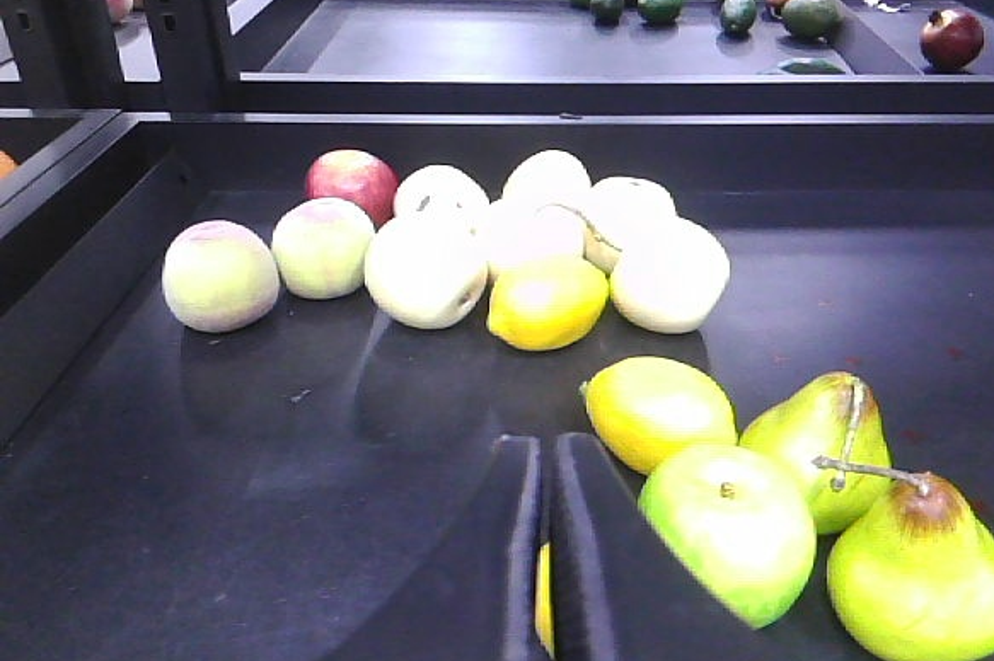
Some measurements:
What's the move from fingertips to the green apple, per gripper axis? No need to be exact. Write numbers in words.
eight centimetres to the right / fifteen centimetres down / twenty centimetres forward
